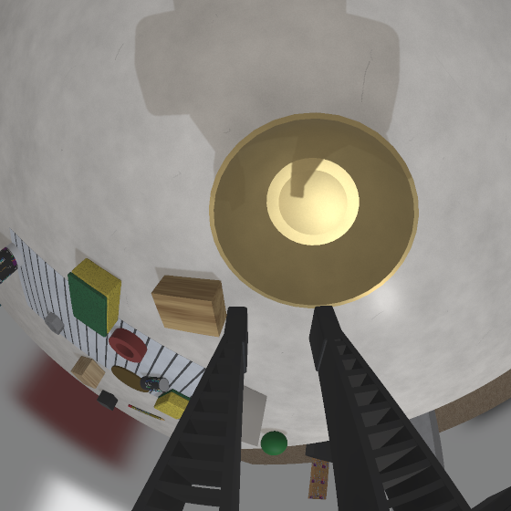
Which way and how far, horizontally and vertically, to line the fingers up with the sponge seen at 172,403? The offset is 158 millimetres to the left and 325 millimetres down.
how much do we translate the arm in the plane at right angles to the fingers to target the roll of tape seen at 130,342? Move 183 millimetres to the left and 167 millimetres down.
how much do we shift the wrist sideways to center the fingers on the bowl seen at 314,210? 30 millimetres to the right, more or less.
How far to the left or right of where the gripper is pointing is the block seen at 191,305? I'd say 66 millimetres to the left.
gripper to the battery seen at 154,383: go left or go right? That's left.
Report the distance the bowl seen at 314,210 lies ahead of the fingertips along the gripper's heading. Looks like 85 millimetres.
